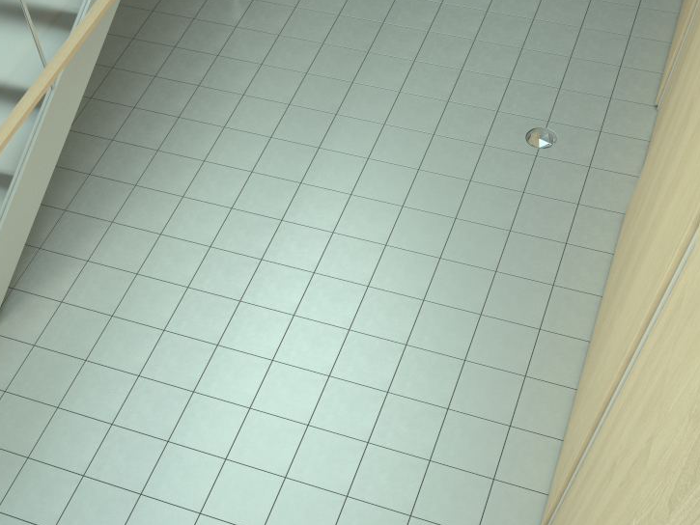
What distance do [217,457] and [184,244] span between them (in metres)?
1.48

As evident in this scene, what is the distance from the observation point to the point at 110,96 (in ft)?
19.4

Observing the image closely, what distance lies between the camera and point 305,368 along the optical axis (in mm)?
4382

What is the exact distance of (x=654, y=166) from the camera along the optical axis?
415 cm

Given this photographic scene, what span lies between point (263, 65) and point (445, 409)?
2.96 m

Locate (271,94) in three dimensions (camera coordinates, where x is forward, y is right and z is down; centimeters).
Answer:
(589, -52, -105)

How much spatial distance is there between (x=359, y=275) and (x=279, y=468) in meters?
1.31

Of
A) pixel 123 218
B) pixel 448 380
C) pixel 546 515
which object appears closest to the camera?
pixel 546 515

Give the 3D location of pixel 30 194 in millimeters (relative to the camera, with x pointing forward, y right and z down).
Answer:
(4767, -1780, -369)

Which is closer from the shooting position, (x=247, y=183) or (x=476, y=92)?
(x=247, y=183)

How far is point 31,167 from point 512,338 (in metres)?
2.78

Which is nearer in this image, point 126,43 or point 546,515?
point 546,515

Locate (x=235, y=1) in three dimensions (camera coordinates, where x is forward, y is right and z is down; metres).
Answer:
(6.58, -0.83, -1.78)

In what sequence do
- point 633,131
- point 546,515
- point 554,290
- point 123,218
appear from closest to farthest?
point 546,515, point 554,290, point 123,218, point 633,131

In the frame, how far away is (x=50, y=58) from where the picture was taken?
4.82 m

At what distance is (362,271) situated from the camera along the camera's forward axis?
15.9 ft

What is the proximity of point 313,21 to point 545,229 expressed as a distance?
2.41m

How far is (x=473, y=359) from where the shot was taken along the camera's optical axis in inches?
174

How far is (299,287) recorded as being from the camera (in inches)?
188

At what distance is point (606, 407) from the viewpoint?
2.94 m

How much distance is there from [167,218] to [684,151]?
9.95 ft

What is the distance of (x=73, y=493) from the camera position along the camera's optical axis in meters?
3.87

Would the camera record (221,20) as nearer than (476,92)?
No
